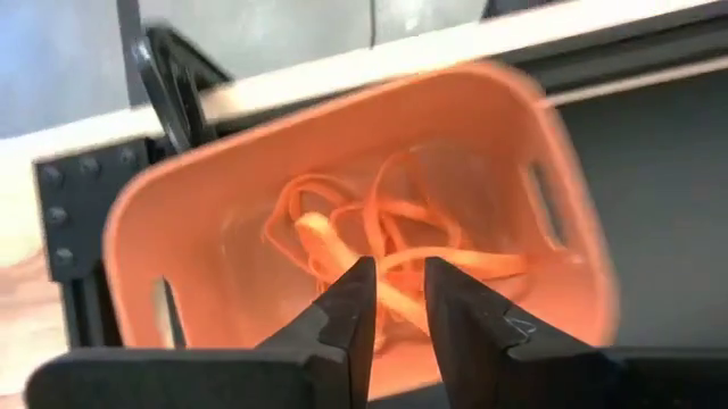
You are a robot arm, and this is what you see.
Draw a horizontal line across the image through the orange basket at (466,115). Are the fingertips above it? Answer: no
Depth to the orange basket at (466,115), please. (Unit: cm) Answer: 13.7
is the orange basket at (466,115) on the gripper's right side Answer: yes
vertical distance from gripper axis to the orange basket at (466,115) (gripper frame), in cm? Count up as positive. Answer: +4.1
